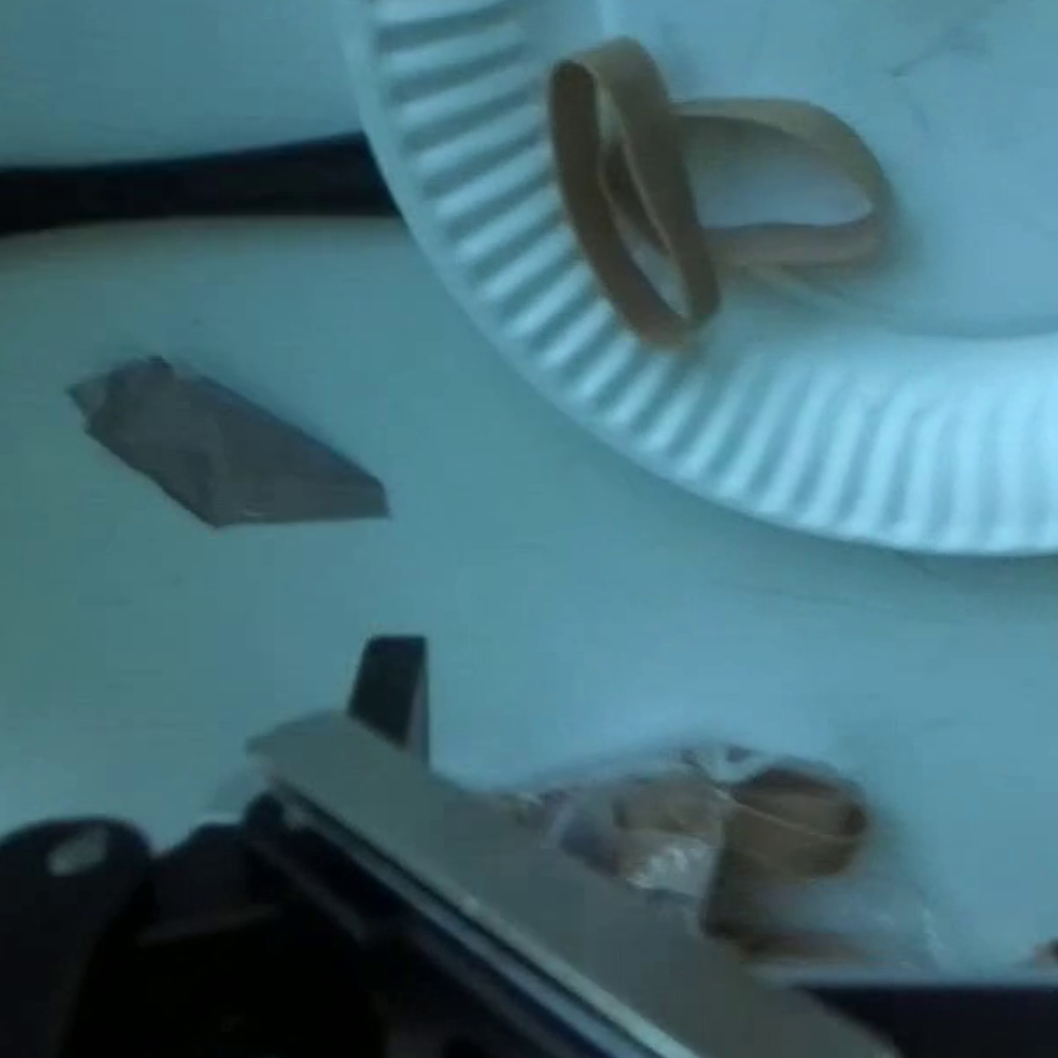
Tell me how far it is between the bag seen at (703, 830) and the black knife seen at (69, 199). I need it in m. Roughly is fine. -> 0.20 m
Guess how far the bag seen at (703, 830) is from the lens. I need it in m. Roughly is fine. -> 0.31 m
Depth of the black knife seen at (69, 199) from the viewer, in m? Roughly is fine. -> 0.26 m
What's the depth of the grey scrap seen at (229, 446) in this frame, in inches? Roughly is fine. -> 12 in
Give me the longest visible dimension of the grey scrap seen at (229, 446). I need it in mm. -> 65 mm
